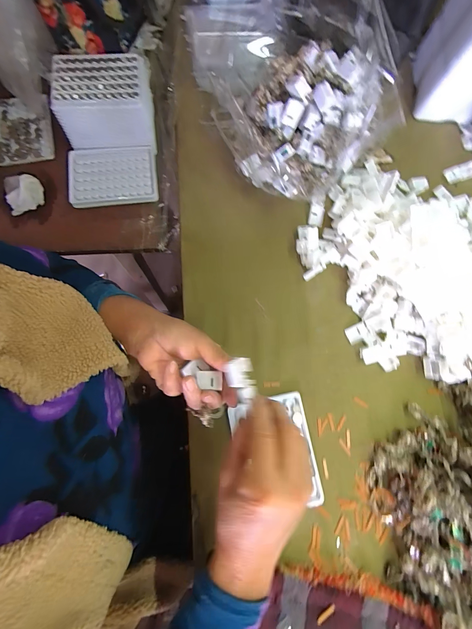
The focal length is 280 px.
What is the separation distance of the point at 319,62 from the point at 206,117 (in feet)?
0.543

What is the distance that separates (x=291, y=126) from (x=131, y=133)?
23.6 centimetres

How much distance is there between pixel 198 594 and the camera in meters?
0.221

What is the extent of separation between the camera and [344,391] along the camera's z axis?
1.229 ft

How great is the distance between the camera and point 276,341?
15.36 inches

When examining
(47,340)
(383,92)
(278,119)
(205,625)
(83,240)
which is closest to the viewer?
(205,625)

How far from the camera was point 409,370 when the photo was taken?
385 mm

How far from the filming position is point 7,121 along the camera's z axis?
0.468 meters

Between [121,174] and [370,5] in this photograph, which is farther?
[121,174]

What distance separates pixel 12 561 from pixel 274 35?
0.728 metres

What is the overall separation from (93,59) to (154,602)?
78.2cm

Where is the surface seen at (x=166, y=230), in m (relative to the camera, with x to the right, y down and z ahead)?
(-0.111, -0.134, 0.457)

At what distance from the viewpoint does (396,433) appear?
36.8 cm

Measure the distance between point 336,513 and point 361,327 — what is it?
0.231 meters

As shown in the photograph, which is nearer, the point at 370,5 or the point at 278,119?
the point at 370,5

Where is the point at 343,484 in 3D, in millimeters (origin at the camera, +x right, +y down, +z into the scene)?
(132, 209, 350)

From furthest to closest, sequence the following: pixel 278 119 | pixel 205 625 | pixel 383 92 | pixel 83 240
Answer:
pixel 83 240, pixel 278 119, pixel 383 92, pixel 205 625

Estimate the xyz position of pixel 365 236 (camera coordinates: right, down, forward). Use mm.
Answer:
(166, -100, 365)

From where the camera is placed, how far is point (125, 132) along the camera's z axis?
423mm

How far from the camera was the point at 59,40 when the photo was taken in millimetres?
408

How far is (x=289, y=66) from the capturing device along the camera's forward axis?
0.330 m

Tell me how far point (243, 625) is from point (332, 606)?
0.157m

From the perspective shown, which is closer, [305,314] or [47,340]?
[47,340]
